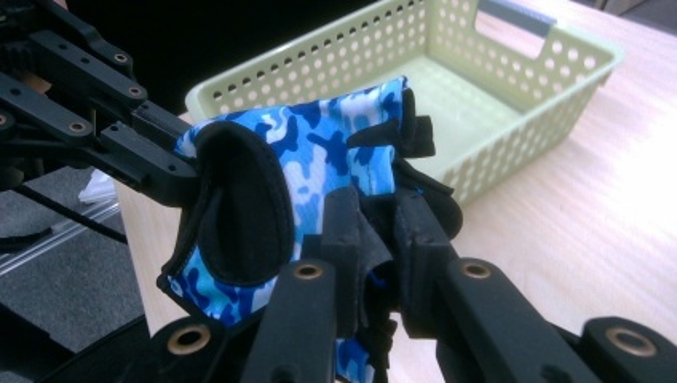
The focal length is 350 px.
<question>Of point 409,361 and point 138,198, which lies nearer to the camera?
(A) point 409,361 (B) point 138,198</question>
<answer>(A)</answer>
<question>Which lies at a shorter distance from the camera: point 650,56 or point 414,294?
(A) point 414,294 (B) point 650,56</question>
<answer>(A)</answer>
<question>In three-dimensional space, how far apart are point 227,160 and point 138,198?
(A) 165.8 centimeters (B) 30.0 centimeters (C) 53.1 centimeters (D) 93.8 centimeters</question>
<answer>(B)</answer>
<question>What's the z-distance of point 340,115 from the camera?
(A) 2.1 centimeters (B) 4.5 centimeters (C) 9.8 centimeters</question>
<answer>(C)</answer>
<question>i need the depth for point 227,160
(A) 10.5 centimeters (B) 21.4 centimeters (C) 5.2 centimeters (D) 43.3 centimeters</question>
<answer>(A)</answer>
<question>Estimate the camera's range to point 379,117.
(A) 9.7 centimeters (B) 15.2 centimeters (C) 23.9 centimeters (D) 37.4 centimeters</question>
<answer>(A)</answer>
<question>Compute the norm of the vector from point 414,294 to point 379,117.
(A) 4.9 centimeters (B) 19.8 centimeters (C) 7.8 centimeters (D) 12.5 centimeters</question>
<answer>(A)</answer>
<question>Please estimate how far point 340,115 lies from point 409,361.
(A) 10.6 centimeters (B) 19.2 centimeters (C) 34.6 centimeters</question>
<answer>(B)</answer>
